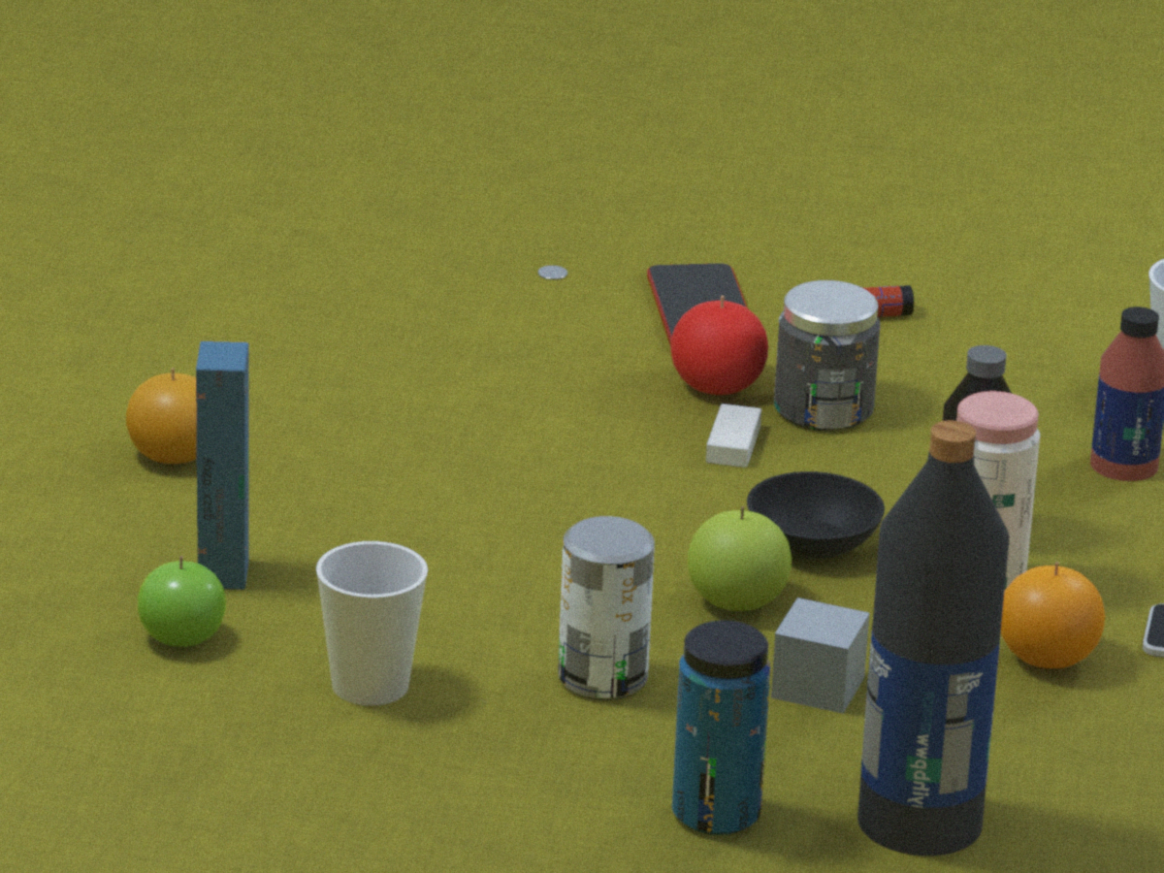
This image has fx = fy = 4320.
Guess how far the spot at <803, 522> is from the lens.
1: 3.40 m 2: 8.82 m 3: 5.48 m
1

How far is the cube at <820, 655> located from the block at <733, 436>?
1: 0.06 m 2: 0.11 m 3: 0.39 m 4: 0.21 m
3

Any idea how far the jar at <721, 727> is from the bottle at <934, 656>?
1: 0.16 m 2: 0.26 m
1

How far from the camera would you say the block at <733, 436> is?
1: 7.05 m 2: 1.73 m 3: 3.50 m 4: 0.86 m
3

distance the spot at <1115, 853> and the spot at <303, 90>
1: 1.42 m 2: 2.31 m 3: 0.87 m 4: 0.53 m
1

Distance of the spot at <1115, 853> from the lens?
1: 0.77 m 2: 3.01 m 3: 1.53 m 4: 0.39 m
2

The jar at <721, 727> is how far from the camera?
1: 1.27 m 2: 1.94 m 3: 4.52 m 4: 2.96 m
4

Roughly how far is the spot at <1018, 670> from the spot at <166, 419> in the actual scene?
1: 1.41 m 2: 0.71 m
2

